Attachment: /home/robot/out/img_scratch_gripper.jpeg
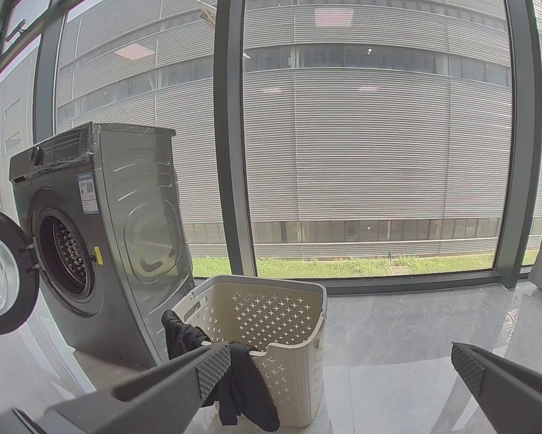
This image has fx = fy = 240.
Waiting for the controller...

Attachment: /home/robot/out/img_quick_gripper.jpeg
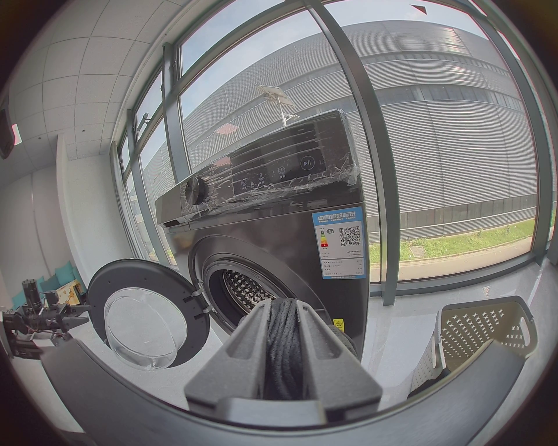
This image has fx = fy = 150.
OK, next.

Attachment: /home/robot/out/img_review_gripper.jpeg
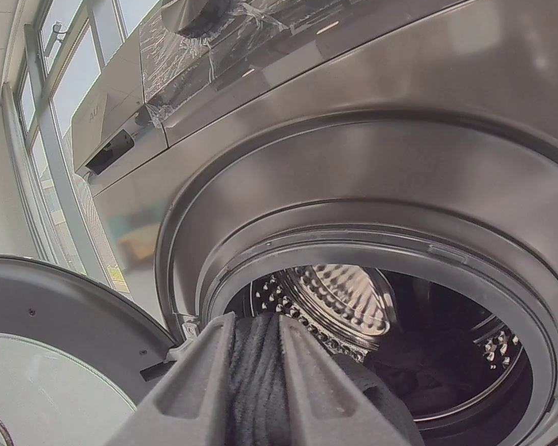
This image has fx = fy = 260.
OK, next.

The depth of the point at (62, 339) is 22 cm.
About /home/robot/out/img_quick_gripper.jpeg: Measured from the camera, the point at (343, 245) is 20 cm away.
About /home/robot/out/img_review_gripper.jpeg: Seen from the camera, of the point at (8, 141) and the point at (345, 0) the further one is the point at (8, 141).
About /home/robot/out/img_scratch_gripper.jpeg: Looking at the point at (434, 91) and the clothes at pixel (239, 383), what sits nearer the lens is the clothes at pixel (239, 383).
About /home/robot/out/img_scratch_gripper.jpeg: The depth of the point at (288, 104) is 105 cm.
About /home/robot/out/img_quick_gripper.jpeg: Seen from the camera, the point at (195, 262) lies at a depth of 41 cm.
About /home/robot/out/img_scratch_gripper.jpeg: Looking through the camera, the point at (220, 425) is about 57 cm away.
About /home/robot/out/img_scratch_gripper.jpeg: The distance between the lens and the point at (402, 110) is 93 cm.
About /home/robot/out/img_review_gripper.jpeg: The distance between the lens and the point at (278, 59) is 13 cm.
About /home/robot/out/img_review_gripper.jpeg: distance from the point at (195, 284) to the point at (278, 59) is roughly 22 cm
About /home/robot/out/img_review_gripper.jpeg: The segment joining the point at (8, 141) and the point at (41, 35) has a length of 157 cm.
